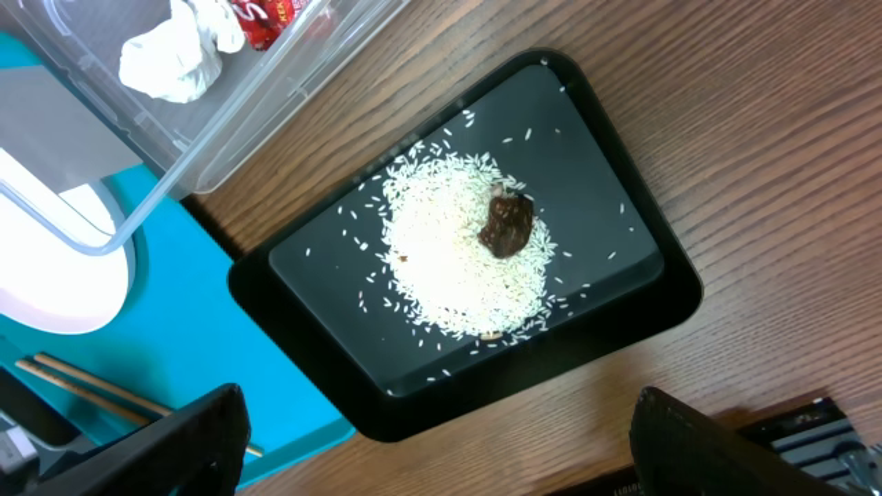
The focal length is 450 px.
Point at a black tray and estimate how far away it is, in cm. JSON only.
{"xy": [350, 346], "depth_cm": 37.3}
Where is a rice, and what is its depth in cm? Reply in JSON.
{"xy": [470, 291], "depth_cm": 33.0}
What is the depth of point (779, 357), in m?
0.315
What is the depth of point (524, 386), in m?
0.323
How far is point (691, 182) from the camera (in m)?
0.275
